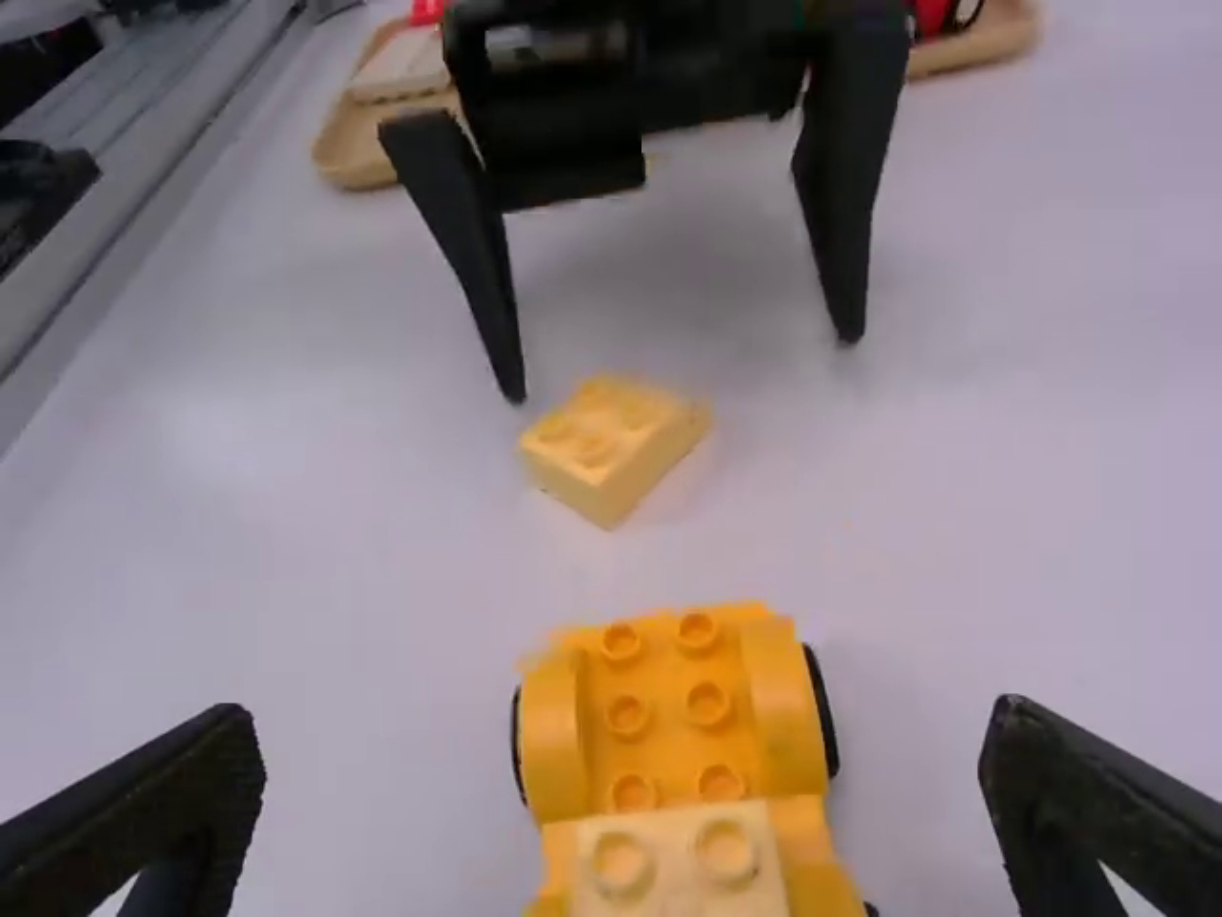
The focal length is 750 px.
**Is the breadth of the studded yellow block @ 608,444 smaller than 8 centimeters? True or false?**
True

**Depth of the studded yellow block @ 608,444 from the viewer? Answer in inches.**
7.9 inches

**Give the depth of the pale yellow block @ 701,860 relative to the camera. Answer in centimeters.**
10.8 centimeters

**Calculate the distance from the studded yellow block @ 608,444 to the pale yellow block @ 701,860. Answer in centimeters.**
11.4 centimeters

